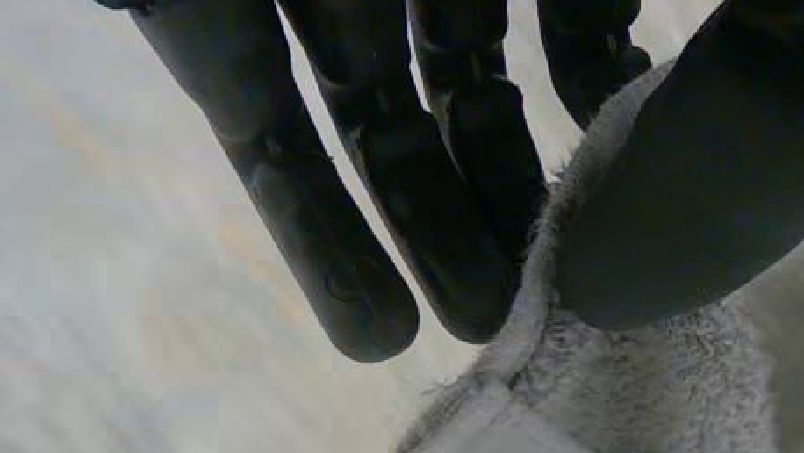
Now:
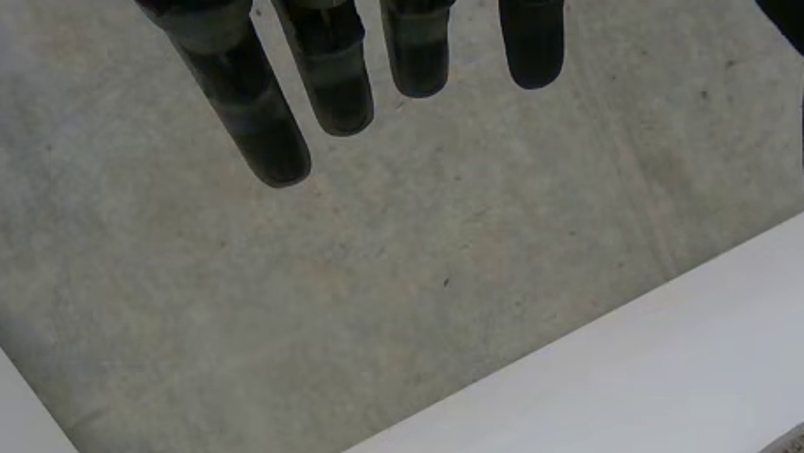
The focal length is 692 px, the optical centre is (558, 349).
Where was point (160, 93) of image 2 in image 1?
[366, 373]
